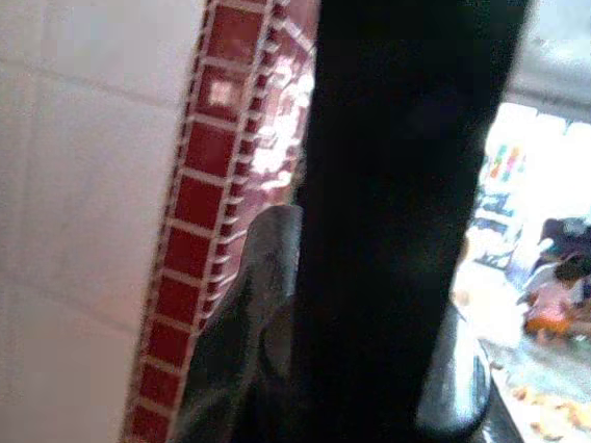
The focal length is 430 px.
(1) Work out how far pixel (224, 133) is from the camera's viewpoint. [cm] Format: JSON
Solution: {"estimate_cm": 38}
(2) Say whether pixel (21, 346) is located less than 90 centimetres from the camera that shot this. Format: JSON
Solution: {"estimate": true}
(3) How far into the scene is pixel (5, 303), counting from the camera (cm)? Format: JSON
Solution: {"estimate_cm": 53}
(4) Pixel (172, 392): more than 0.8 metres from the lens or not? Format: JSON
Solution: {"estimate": false}
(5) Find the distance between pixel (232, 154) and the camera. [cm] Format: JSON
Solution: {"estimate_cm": 38}
